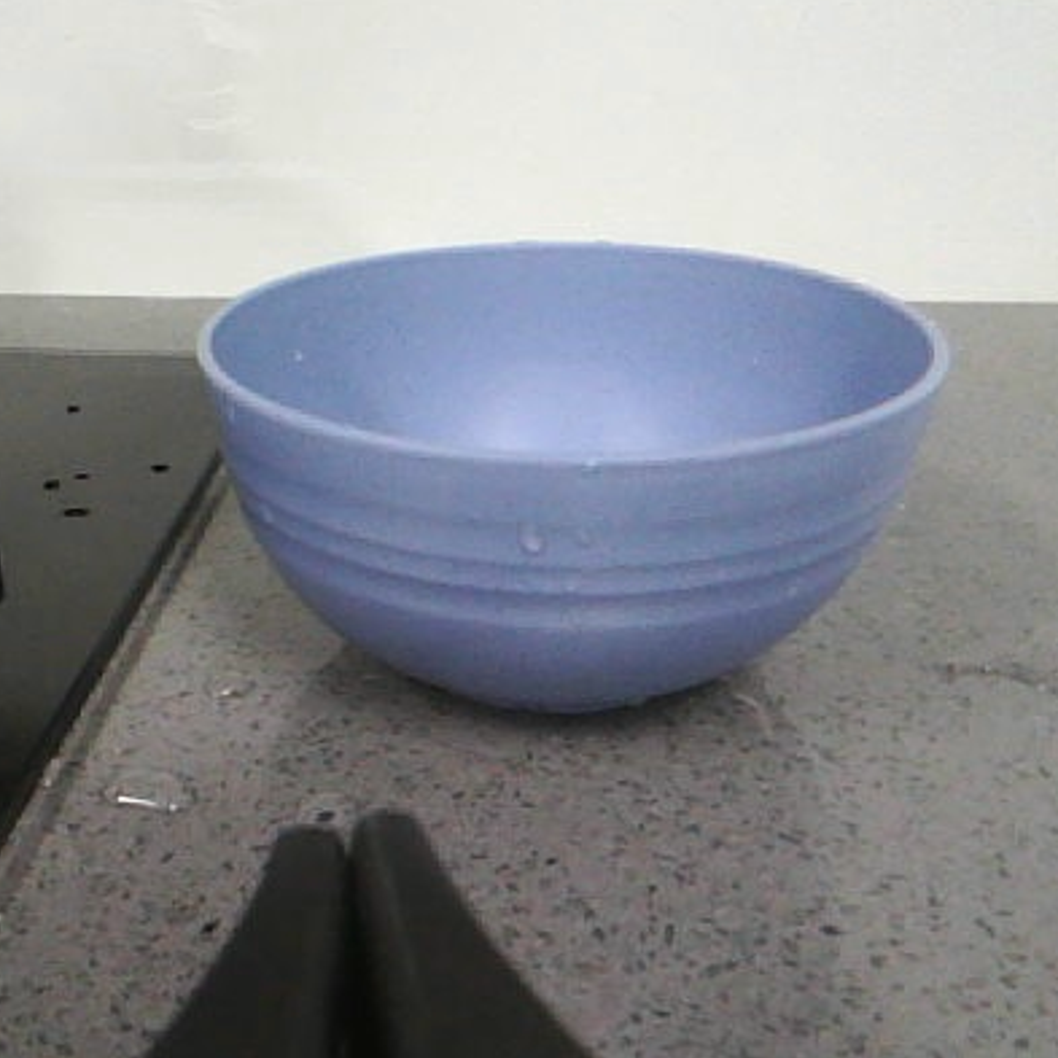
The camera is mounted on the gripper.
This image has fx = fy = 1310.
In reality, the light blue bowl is 4.8 inches wide.
